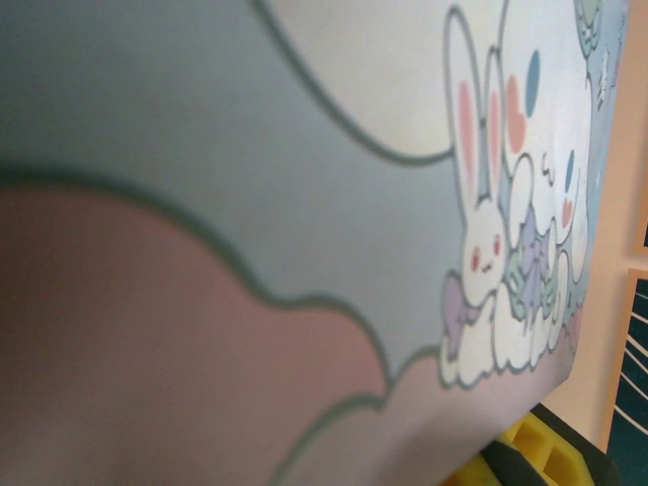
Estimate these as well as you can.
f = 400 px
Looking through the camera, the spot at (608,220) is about 52.9 centimeters away.
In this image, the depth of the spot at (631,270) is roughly 51.6 centimeters.
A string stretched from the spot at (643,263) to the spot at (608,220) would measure 6.8 centimeters.
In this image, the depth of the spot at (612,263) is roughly 52.7 centimeters.
